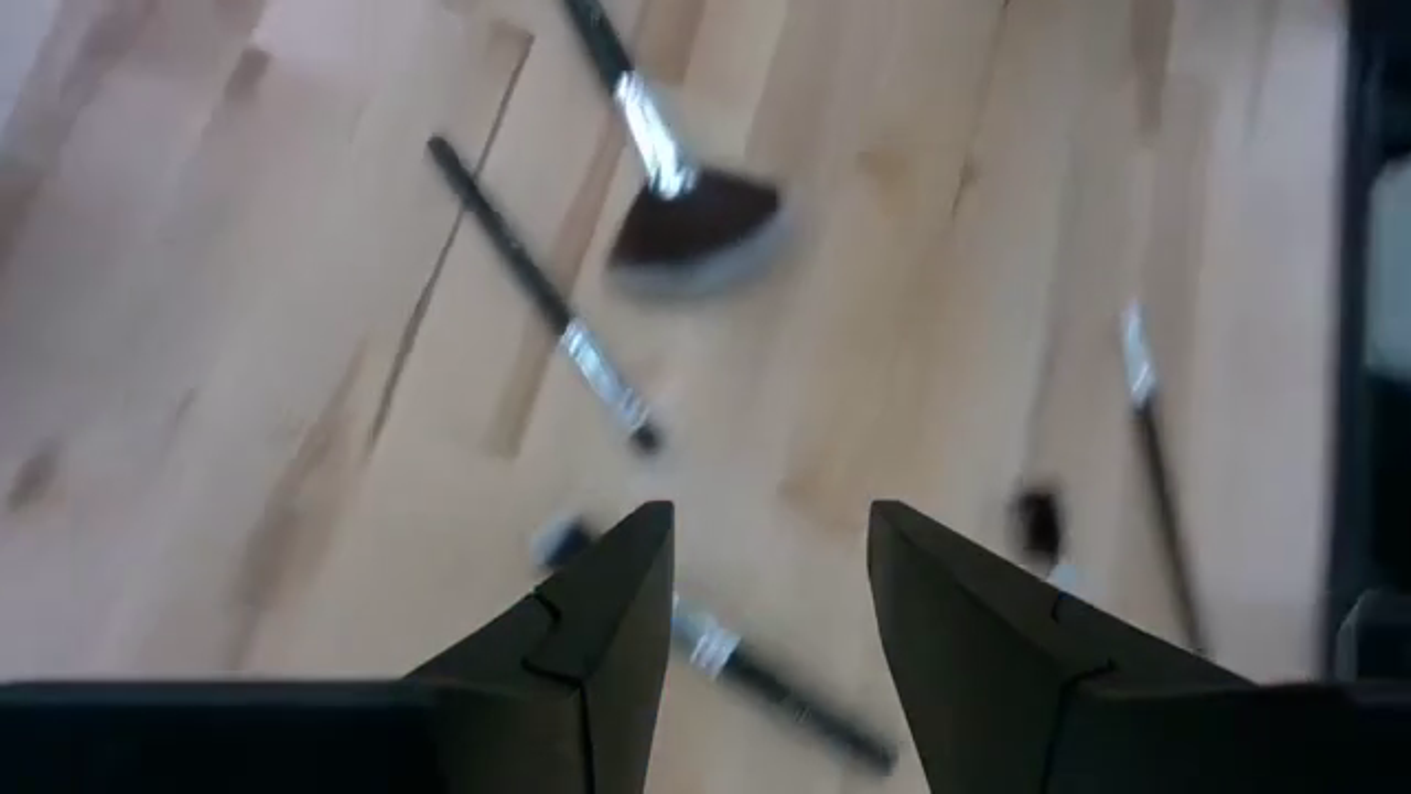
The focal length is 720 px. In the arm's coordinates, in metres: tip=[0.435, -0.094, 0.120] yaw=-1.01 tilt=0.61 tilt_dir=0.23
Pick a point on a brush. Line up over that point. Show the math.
Brush: pixel (580, 345)
Where the gripper would land: (655, 549)
Error right in the picture: about -0.027 m
Error up in the picture: about 0.068 m
Picture right, in the arm's axes = (cos(yaw), sin(yaw)) = (cos(-1.01), sin(-1.01)) = (0.532, -0.847)
Picture up, in the arm's axes = (-sin(yaw), cos(yaw)) = (0.847, 0.532)
Move = error right * picture right + error up * picture up = -0.027 * (0.532, -0.847) + 0.068 * (0.847, 0.532) = (0.043, 0.059) m
New position = tip + move = (0.435, -0.094) + (0.043, 0.059) = (0.478, -0.035) m
Distance to move = sqrt(0.043^2 + 0.059^2) = 0.073 m
Lined up to begin with (within 0.02 m)? 0.073 >= 0.02, so no
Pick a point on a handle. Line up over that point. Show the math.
Handle: pixel (600, 36)
Where the gripper would land: (655, 549)
Error right in the picture: about -0.024 m
Error up in the picture: about 0.185 m
Picture right, in the arm's axes = (cos(yaw), sin(yaw)) = (cos(-1.01), sin(-1.01)) = (0.532, -0.847)
Picture up, in the arm's axes = (-sin(yaw), cos(yaw)) = (0.847, 0.532)
Move = error right * picture right + error up * picture up = -0.024 * (0.532, -0.847) + 0.185 * (0.847, 0.532) = (0.144, 0.119) m
New position = tip + move = (0.435, -0.094) + (0.144, 0.119) = (0.579, 0.025) m
Distance to move = sqrt(0.144^2 + 0.119^2) = 0.187 m
Lined up to begin with (within 0.02 m)? 0.187 >= 0.02, so no
